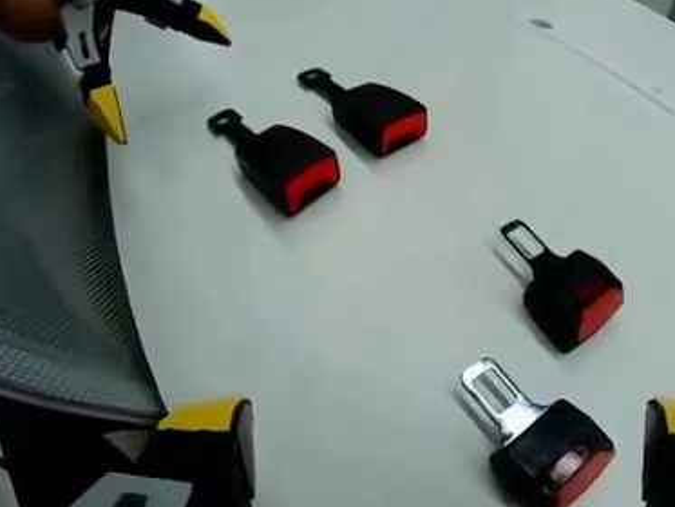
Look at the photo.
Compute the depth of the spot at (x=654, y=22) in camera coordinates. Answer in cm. 65.4cm.
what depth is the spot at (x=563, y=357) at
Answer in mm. 193mm.
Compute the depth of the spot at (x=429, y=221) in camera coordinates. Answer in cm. 26.3cm.
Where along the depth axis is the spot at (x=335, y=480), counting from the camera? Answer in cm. 16.9cm.
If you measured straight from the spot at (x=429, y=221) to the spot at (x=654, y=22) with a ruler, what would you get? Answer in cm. 108.1cm.
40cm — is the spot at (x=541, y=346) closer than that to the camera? Yes.
